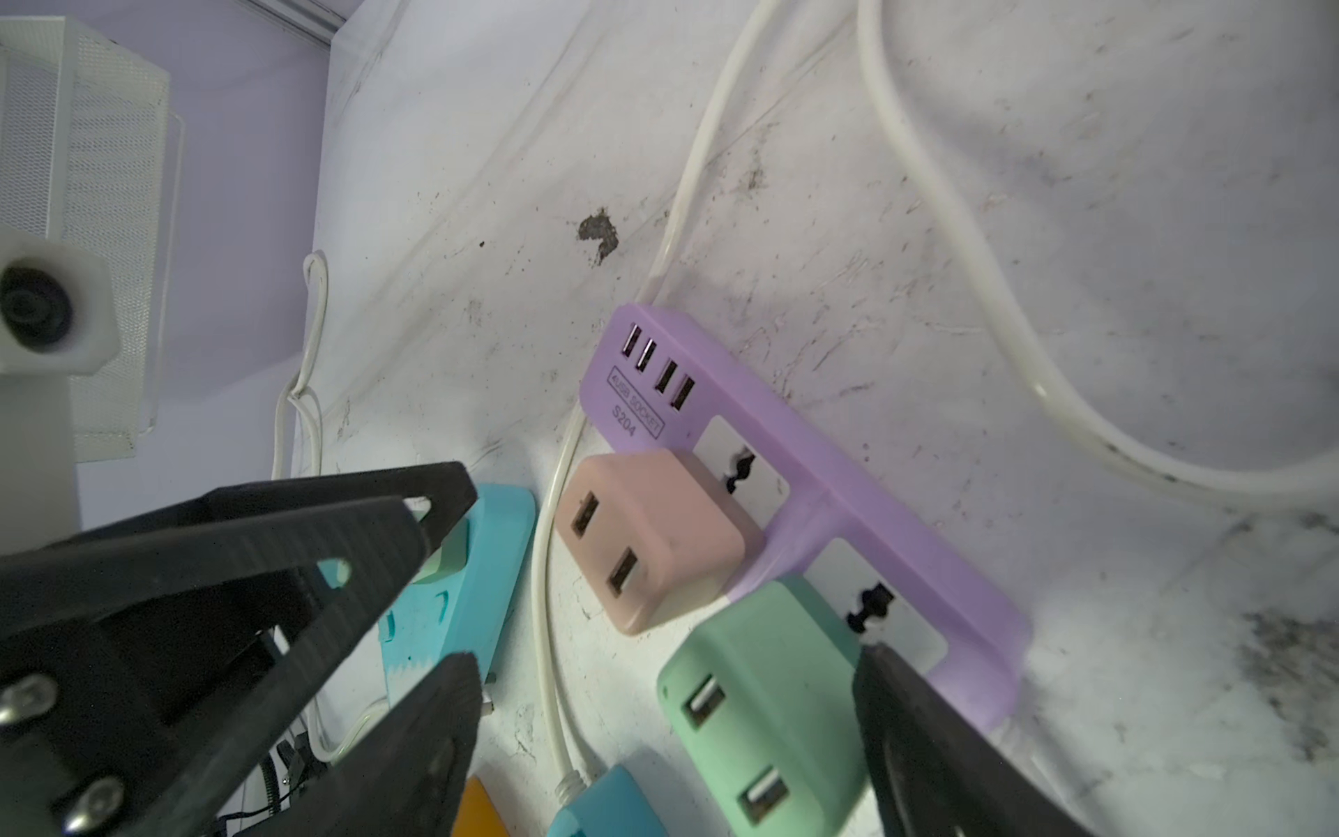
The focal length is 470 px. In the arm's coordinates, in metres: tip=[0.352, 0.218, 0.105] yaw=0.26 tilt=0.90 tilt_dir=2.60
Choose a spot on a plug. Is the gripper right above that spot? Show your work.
Plug: at (657, 533)
Spot straight below the gripper: (703, 650)
Gap right in the picture ≈ -0.017 m
Gap up in the picture ≈ 0.023 m
Picture right, in the arm's axes = (cos(yaw), sin(yaw)) = (cos(0.26), sin(0.26)) = (0.966, 0.257)
Picture up, in the arm's axes = (-sin(yaw), cos(yaw)) = (-0.257, 0.966)
Move = gap right · picture right + gap up · picture up = -0.017 · (0.966, 0.257) + 0.023 · (-0.257, 0.966) = (-0.022, 0.018) m
Target = tip + move = (0.352, 0.218) + (-0.022, 0.018) = (0.330, 0.236) m
Distance to move = √((-0.022)² + 0.018²) = 0.028 m
Lined up (within 0.02 m)? 0.028 ≥ 0.02, so no
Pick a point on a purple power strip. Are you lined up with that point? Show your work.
Purple power strip: at (653, 405)
Spot straight below the gripper: (703, 650)
Gap right in the picture ≈ -0.047 m
Gap up in the picture ≈ 0.060 m
Picture right, in the arm's axes = (cos(yaw), sin(yaw)) = (cos(0.26), sin(0.26)) = (0.966, 0.257)
Picture up, in the arm's axes = (-sin(yaw), cos(yaw)) = (-0.257, 0.966)
Move = gap right · picture right + gap up · picture up = -0.047 · (0.966, 0.257) + 0.060 · (-0.257, 0.966) = (-0.061, 0.046) m
Target = tip + move = (0.352, 0.218) + (-0.061, 0.046) = (0.291, 0.264) m
Distance to move = √((-0.061)² + 0.046²) = 0.076 m
Lined up (within 0.02 m)? 0.076 ≥ 0.02, so no
